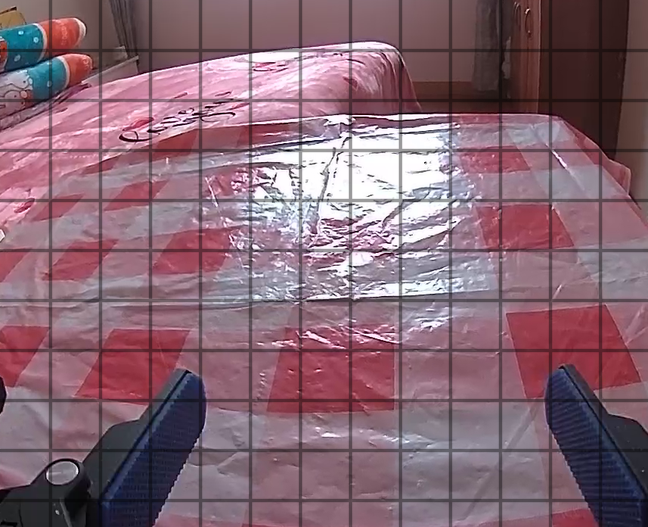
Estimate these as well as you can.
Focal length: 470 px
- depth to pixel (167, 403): 3.9 inches
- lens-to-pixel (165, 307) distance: 11.0 inches
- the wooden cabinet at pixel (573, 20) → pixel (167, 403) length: 62.5 inches
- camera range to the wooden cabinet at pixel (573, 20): 46.8 inches
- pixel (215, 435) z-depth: 7.6 inches
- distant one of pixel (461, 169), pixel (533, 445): Pixel (461, 169)
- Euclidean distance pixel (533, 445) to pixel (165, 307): 8.6 inches
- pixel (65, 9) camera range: 92.5 inches
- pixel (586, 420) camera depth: 3.3 inches
